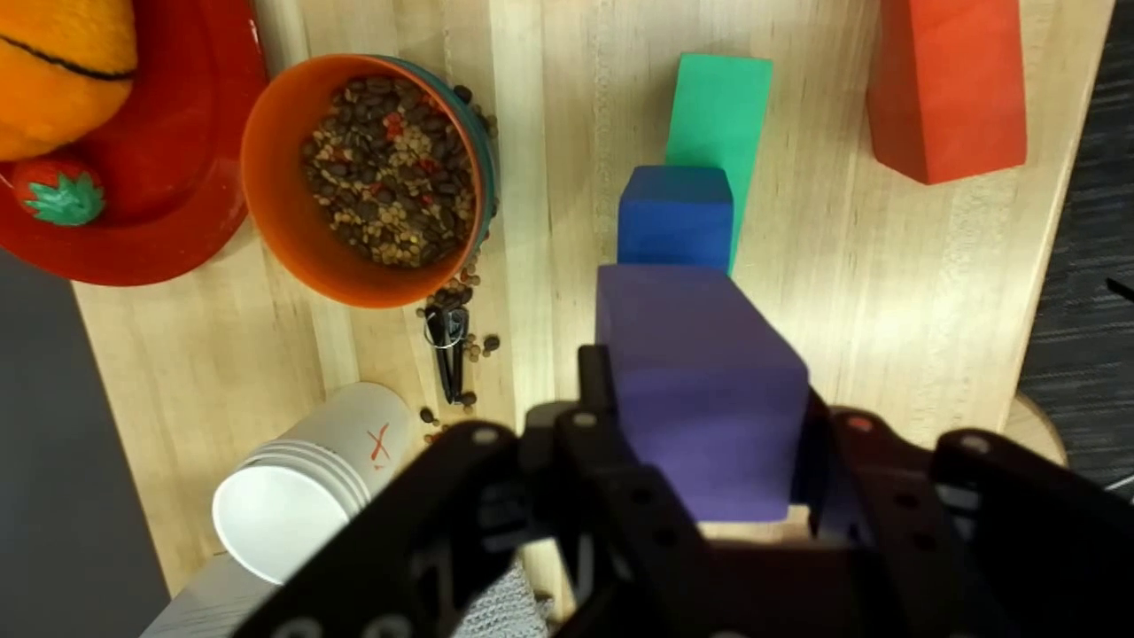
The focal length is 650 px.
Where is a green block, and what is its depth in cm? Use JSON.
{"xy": [722, 82], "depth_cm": 25.8}
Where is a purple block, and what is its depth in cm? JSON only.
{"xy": [710, 373], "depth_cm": 12.7}
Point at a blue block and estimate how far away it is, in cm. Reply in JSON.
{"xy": [675, 206], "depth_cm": 20.5}
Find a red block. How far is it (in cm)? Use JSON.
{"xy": [946, 109], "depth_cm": 25.0}
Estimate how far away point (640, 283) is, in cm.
18.5
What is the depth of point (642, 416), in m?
0.131
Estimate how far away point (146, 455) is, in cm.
49.5
